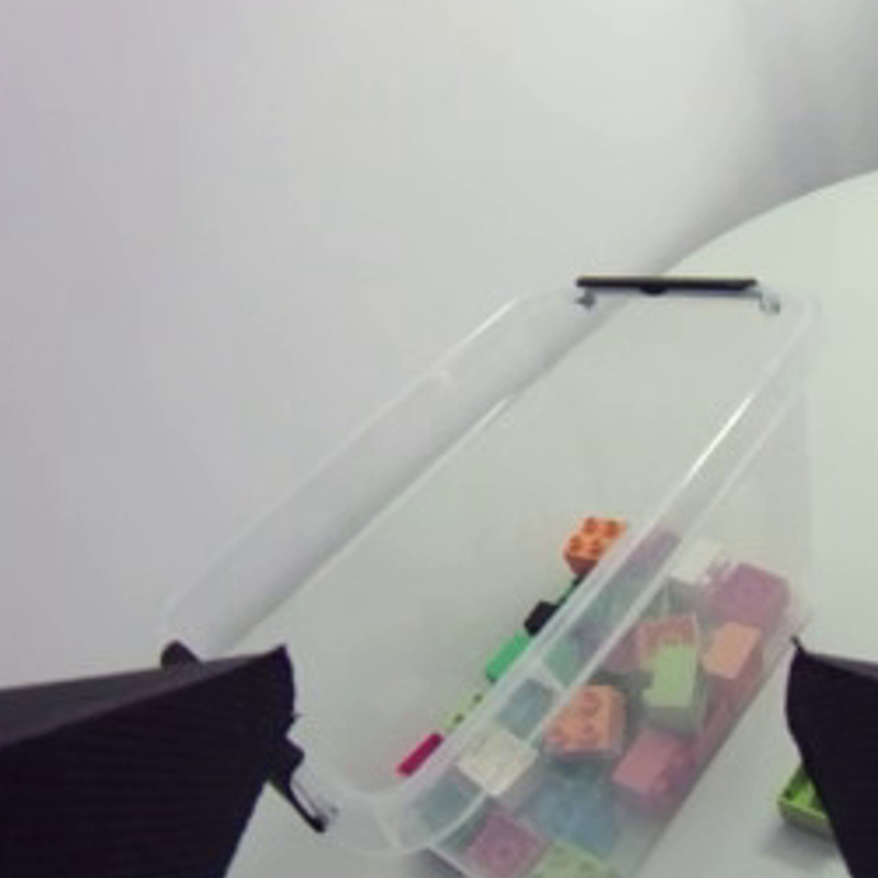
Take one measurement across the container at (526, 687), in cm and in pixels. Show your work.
True size ≈ 22.9 cm
Edge pixels: (408, 392), (723, 738)
Apparent size = √((723 − 408)² + (738 − 392)²) = 468 px
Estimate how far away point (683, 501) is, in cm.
25.7
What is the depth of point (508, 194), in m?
0.71
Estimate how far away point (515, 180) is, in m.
0.71
